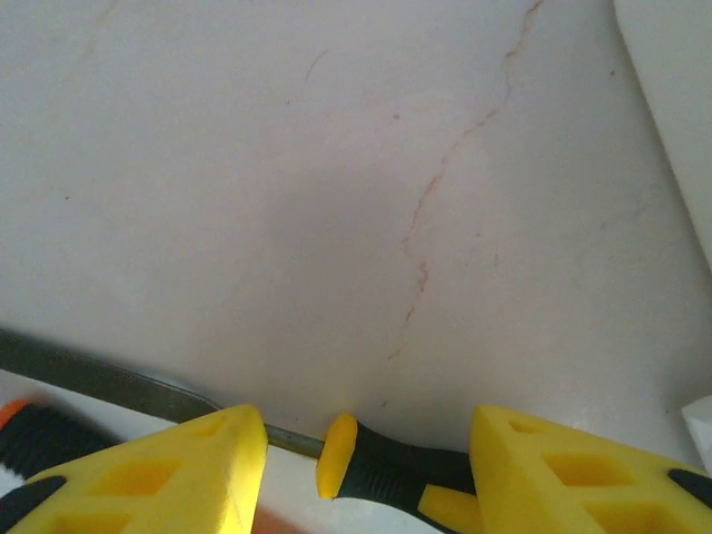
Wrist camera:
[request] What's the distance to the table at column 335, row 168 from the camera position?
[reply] 94 millimeters
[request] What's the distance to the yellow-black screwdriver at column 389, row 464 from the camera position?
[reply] 97 millimeters
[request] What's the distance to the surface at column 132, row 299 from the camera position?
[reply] 94 millimeters
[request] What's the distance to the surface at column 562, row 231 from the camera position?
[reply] 99 millimeters
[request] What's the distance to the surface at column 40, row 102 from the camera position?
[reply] 89 millimeters
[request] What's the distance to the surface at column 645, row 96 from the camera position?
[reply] 93 millimeters
